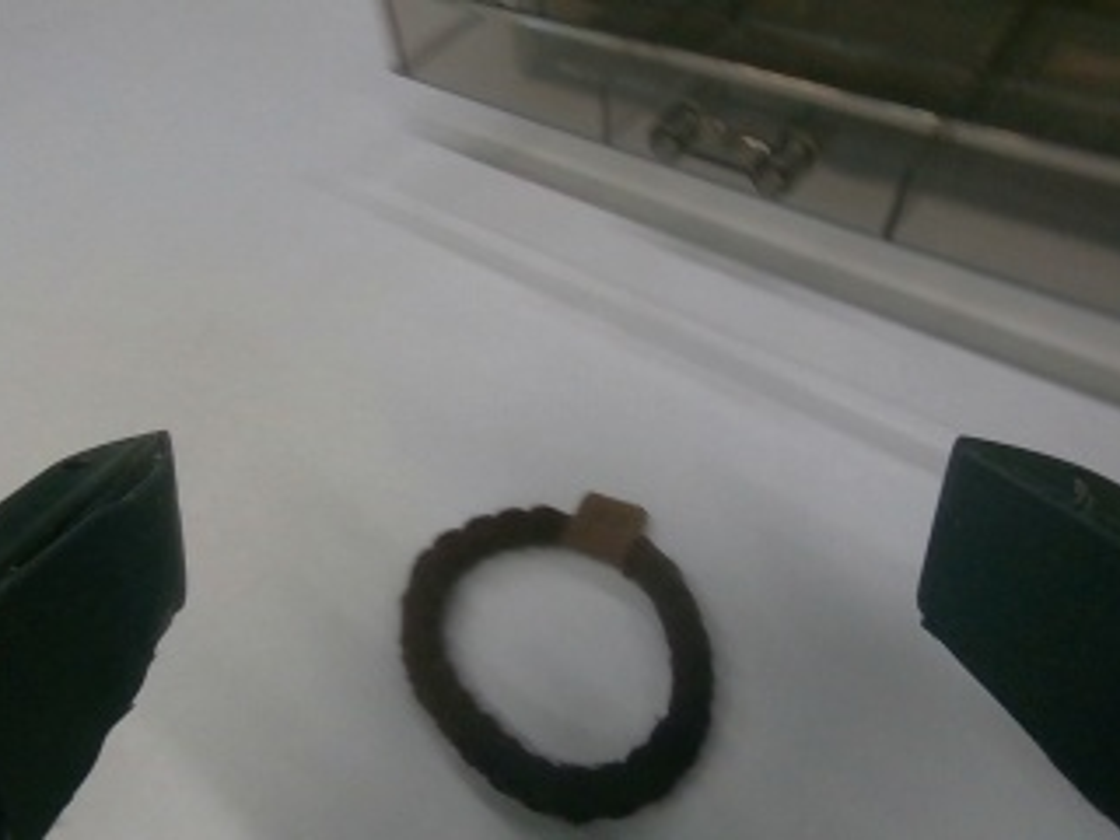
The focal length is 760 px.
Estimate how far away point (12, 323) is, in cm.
23.7
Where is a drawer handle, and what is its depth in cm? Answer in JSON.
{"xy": [691, 131], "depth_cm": 17.0}
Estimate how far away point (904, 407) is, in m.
0.17
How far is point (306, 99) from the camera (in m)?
0.29
